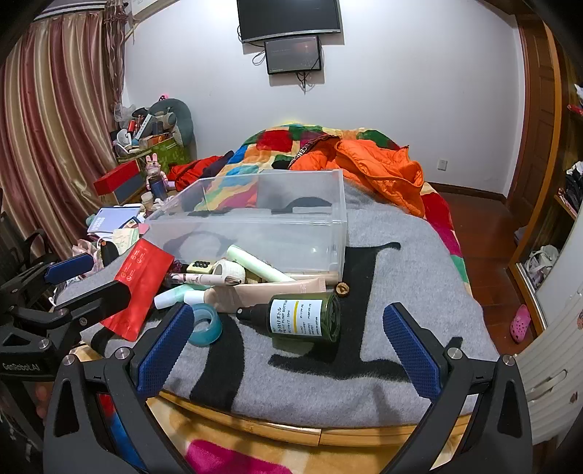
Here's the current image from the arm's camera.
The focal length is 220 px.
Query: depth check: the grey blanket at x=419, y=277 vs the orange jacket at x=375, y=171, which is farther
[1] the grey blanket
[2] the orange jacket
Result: 2
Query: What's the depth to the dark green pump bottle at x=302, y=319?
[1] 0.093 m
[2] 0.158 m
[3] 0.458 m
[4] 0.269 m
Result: 2
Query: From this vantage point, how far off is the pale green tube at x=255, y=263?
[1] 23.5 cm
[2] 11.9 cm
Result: 1
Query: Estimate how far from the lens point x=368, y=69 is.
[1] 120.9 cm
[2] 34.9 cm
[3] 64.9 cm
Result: 1
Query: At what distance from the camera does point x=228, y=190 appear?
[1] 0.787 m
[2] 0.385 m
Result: 2
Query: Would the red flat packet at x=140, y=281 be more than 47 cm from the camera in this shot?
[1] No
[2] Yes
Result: 1
